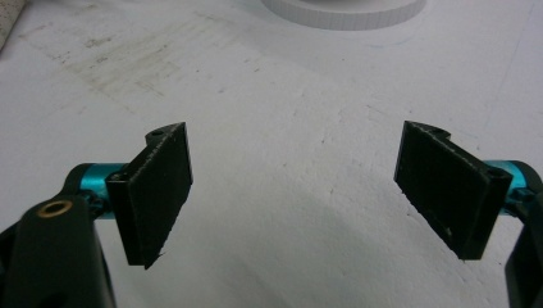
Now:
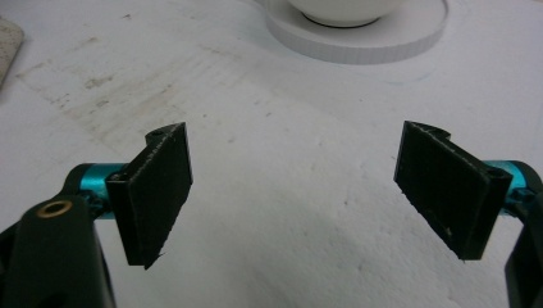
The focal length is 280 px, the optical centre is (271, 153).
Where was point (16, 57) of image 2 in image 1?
[17, 19]
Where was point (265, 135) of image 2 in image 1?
[253, 87]
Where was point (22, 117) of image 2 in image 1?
[25, 70]
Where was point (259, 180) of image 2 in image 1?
[245, 122]
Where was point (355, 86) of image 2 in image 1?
[338, 48]
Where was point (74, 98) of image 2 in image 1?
[75, 55]
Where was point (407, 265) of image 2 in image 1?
[373, 188]
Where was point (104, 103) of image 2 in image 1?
[103, 59]
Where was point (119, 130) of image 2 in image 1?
[117, 82]
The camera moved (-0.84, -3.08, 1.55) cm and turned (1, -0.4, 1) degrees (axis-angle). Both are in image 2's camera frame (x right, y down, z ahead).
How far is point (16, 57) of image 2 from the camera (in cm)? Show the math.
In image 1: (17, 19)
Lens distortion: small
Corrected for the turn = (17, 19) rotated by (-1, 0.4, -1) degrees = (20, 30)
Parallax in y = 30 - 57 = -27 px
Pixels from centre = 30 - 153 = -123 px
Depth = (focal length * move down - pixels from centre * move ahead) / parallax = (280 * (-3.08) - (-123) * 1.55) / (-27) = (-862.4 - (-190.65)) / (-27) = -671.75 / (-27) = 24.9 cm
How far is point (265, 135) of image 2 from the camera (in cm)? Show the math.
In image 1: (253, 87)
Lens distortion: small
Corrected for the turn = (253, 87) rotated by (-1, 0.4, -1) degrees = (254, 92)
Parallax in y = 92 - 135 = -43 px
Pixels from centre = 92 - 153 = -61 px
Depth = (focal length * move down - pixels from centre * move ahead) / parallax = (280 * (-3.08) - (-61) * 1.55) / (-43) = (-862.4 - (-94.55)) / (-43) = -767.85 / (-43) = 17.9 cm
